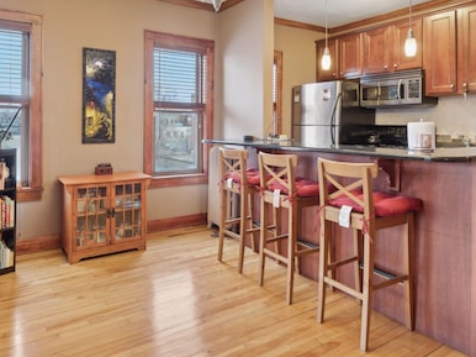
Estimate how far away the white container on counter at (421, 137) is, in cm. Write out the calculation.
Edge pixels: (421, 120), (421, 151)
Actual size ~ 17.8 cm
Size in pixels = 151 - 120 = 31 px
Focal length ~ 360 px
Distance = focal length * actual size / size in pixels = 360 * 17.8 / 31 = 206.7 cm
